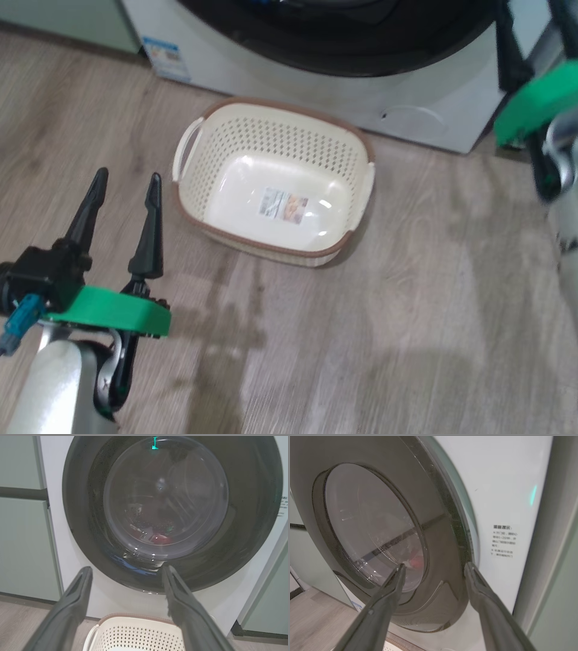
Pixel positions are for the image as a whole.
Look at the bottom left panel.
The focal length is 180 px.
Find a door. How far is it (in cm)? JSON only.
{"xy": [257, 497], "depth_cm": 36.5}
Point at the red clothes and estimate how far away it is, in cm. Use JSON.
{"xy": [160, 539], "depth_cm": 50.2}
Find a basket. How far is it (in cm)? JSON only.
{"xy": [133, 638], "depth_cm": 58.6}
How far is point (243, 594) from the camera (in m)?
0.52
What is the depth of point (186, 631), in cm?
7.3
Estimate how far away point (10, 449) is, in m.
0.42
